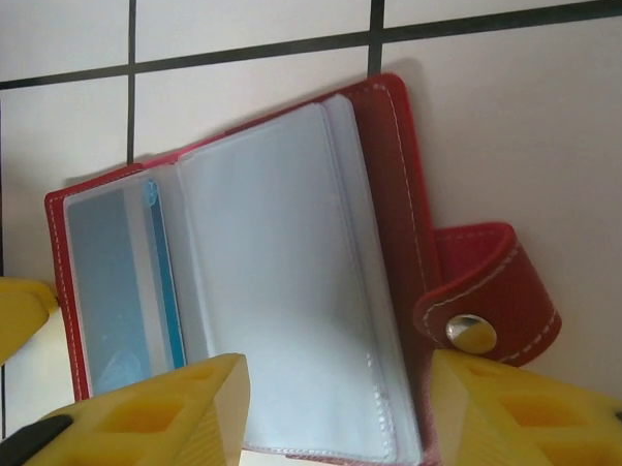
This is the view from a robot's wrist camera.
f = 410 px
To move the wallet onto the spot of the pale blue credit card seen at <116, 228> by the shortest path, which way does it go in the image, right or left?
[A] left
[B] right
[A] left
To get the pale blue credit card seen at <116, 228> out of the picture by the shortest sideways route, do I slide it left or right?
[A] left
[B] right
[A] left
